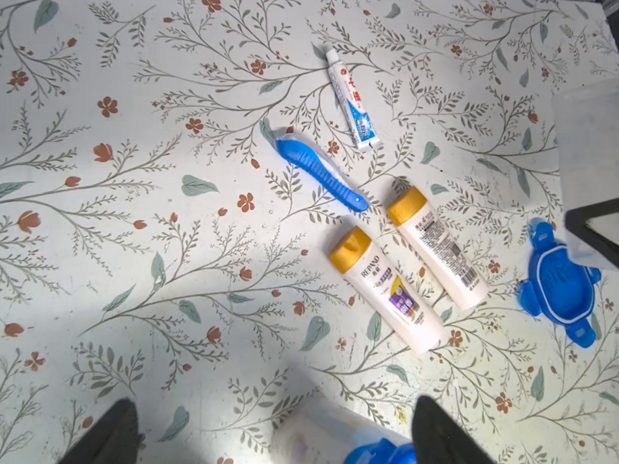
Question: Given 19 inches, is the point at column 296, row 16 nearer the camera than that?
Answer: yes

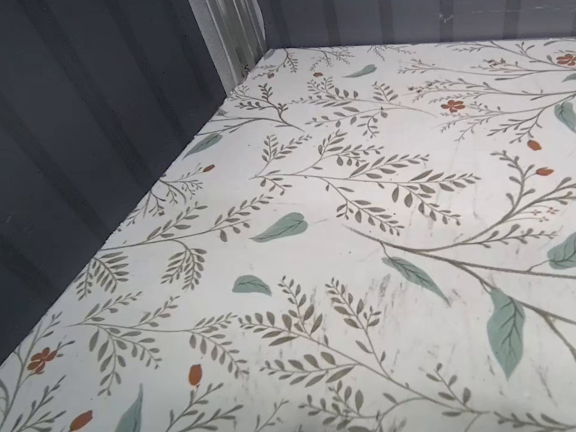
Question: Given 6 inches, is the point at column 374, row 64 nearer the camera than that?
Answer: no

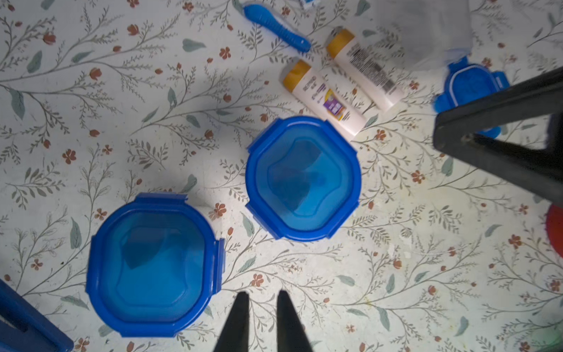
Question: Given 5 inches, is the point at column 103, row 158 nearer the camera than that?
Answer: no

